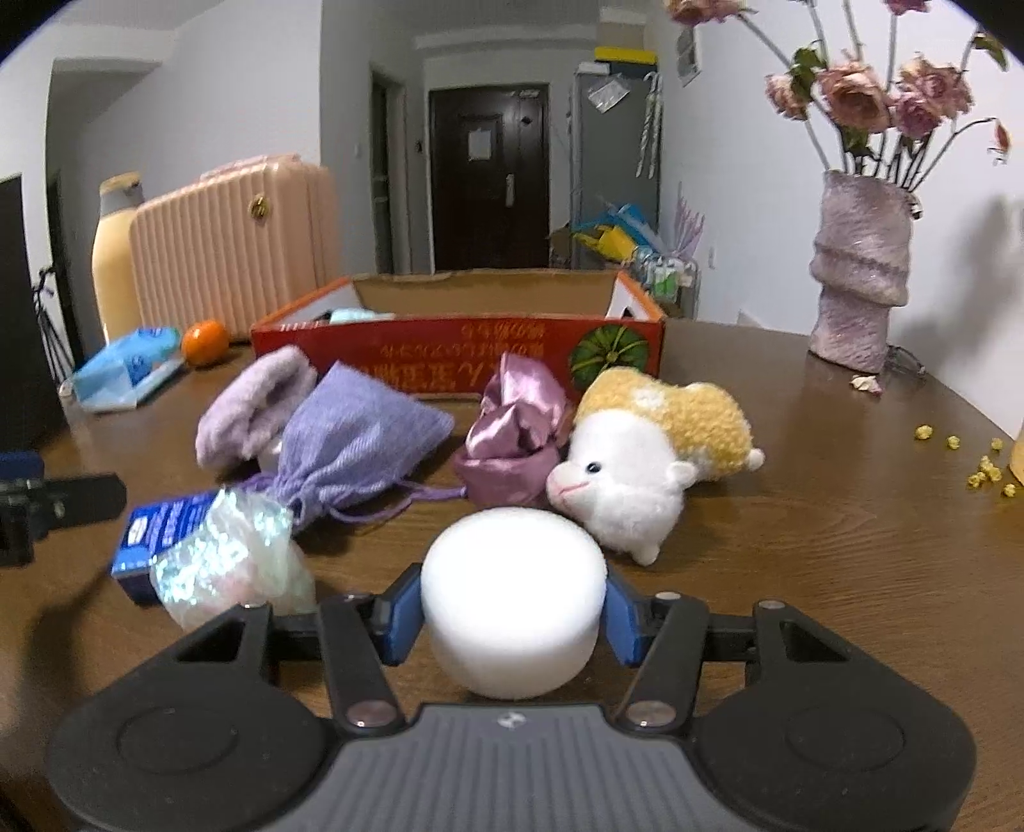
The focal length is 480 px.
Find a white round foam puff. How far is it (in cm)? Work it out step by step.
Position in the image: (513, 582)
Edges: (422, 603), (603, 603)
Apparent size = 603 - 422 = 181 px
Physical size ≈ 4.7 cm
Depth = focal length · physical size / apparent size = 480 · 4.7 / 181 = 12.5 cm
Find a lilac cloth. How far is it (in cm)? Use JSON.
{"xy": [247, 417], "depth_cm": 26.1}
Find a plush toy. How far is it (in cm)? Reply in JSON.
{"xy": [645, 437], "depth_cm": 21.9}
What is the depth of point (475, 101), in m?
3.682
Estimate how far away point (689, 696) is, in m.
0.061
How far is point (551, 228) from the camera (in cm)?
435.9
